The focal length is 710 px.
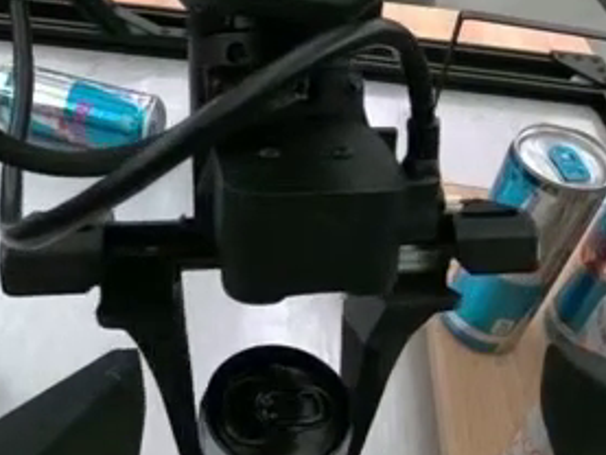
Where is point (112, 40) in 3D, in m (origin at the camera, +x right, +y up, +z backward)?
(-0.192, 0.187, -0.714)

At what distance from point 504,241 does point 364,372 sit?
6.7 cm

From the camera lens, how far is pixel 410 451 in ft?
1.386

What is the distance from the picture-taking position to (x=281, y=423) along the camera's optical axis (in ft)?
0.811

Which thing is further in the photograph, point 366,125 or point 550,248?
point 550,248

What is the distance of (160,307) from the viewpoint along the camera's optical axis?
22.2cm

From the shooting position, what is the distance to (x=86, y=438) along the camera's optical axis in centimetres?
8.0

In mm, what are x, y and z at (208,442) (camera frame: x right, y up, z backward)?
(-33, -76, -243)

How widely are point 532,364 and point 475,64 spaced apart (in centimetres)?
44.5

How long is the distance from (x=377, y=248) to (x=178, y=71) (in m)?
0.579

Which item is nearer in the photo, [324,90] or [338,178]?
[338,178]

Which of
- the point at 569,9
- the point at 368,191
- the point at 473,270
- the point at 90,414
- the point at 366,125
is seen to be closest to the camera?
the point at 90,414

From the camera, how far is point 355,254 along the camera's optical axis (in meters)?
0.170

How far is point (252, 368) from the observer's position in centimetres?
26.3

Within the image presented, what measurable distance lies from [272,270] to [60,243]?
0.260 ft

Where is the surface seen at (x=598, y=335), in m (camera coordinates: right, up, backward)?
(0.105, -0.039, -0.254)

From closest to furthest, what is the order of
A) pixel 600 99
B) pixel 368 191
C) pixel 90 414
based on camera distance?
pixel 90 414 → pixel 368 191 → pixel 600 99

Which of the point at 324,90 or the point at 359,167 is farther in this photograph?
the point at 324,90

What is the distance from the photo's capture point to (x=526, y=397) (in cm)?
41.0

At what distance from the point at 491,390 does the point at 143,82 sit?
448mm

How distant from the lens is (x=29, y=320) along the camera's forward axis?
45.3 centimetres

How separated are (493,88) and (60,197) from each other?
46.3 cm

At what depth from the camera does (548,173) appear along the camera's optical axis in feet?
1.145
